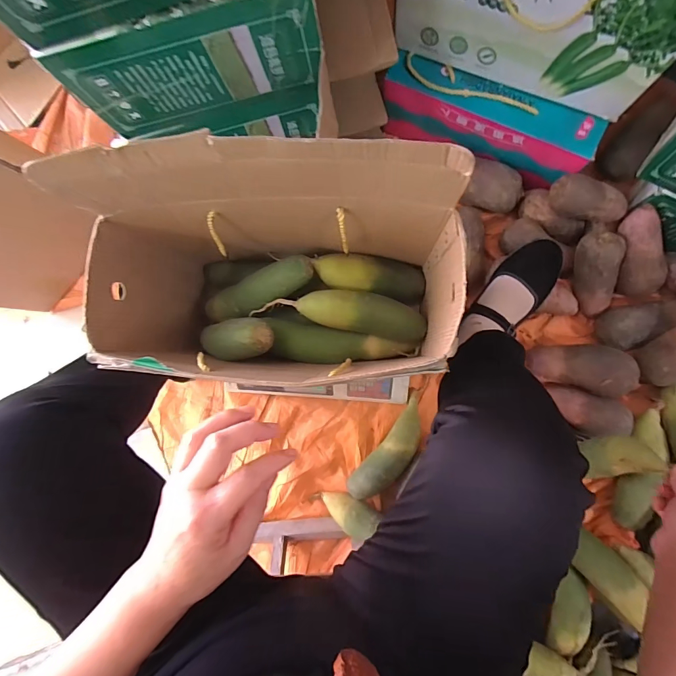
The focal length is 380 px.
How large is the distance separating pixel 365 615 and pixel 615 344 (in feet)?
1.88

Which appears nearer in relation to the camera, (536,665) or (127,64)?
(127,64)

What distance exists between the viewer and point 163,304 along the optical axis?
513 millimetres

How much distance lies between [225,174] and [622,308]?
2.191 feet

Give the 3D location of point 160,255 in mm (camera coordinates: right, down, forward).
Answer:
(-222, -103, 477)

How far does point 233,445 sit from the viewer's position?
0.27 m

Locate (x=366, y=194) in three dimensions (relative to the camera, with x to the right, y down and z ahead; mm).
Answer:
(27, -136, 361)

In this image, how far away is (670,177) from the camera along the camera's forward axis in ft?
1.71

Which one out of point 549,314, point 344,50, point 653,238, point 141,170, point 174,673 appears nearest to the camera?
point 141,170

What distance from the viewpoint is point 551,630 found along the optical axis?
61.5cm

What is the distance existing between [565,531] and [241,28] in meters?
0.51

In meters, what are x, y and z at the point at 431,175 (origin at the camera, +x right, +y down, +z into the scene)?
(0.074, -0.129, 0.302)

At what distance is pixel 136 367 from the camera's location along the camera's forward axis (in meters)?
0.38

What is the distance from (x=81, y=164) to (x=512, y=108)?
1.909ft

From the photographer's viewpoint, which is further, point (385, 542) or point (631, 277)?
point (631, 277)

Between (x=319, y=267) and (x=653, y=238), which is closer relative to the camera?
(x=319, y=267)

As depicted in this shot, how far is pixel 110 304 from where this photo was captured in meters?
0.42

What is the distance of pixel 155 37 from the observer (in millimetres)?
360

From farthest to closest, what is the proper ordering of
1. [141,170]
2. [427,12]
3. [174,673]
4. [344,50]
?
[427,12] → [344,50] → [174,673] → [141,170]

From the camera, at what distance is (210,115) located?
0.49m

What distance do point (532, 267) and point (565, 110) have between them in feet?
0.76

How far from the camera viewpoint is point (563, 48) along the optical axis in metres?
0.49

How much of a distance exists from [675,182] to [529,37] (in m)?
0.28
